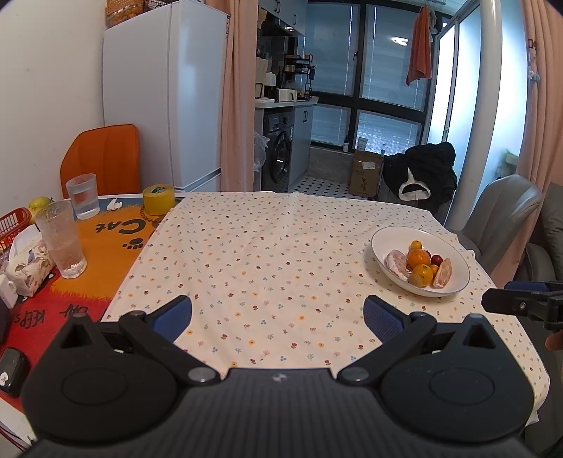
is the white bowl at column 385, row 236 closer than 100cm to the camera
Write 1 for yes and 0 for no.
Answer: 1
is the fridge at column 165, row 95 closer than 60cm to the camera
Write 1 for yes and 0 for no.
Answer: 0
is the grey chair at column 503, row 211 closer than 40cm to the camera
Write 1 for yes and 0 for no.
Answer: 0
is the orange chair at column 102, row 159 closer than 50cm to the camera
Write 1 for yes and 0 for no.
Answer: 0
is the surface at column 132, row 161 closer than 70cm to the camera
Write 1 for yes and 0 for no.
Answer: 0
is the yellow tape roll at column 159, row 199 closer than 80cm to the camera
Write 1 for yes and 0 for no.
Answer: 1
